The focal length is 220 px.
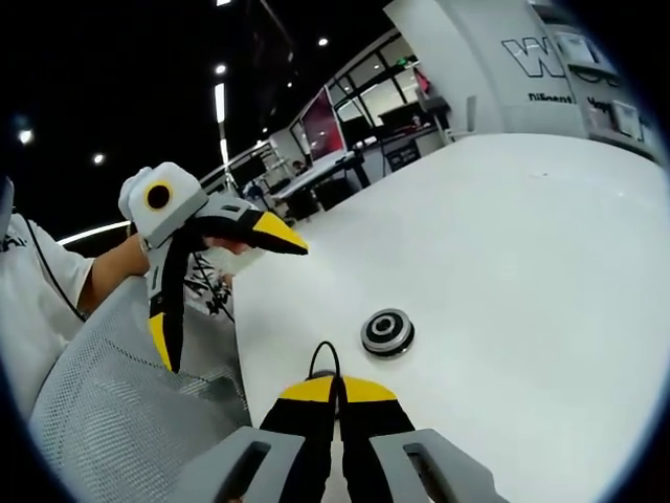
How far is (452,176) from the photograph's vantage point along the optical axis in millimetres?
410

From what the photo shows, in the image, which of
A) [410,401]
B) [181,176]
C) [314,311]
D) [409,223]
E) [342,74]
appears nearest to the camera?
[410,401]

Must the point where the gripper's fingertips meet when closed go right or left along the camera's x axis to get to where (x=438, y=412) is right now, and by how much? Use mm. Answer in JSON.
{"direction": "right", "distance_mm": 61}

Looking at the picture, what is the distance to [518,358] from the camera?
10.5 cm

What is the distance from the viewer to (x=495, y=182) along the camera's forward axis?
30.4 centimetres

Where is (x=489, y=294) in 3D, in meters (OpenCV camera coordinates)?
(0.132, 0.026, 0.161)

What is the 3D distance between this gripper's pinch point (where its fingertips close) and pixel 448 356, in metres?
0.079

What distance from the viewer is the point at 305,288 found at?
1.035ft

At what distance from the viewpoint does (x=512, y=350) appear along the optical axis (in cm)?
11.3

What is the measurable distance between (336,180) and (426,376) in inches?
90.05

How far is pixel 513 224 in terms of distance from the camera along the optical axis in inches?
8.14

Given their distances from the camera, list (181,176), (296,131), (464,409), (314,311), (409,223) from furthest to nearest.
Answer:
(296,131) → (409,223) → (314,311) → (181,176) → (464,409)

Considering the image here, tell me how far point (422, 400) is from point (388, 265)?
171mm

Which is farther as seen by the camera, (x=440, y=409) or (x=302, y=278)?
(x=302, y=278)

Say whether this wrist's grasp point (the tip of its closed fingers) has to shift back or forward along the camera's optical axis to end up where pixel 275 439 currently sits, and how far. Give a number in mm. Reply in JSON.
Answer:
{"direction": "back", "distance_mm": 76}

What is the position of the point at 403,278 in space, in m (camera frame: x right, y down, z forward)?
(0.072, 0.015, 0.236)

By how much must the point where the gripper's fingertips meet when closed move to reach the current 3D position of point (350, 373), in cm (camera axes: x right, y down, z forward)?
(0.6, 2.9, 4.5)

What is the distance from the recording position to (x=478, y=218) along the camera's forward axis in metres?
0.252

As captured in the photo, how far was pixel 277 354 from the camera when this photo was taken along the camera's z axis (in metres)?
0.227

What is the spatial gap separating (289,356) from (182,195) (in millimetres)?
193

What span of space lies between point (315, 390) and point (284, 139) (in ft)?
15.815

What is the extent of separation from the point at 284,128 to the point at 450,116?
355.0cm

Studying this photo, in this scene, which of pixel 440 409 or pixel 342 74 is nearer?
pixel 440 409

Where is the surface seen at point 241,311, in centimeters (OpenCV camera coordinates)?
(-16.7, 8.1, 35.0)

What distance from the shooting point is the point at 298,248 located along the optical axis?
0.155m

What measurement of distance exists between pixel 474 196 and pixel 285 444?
386 mm
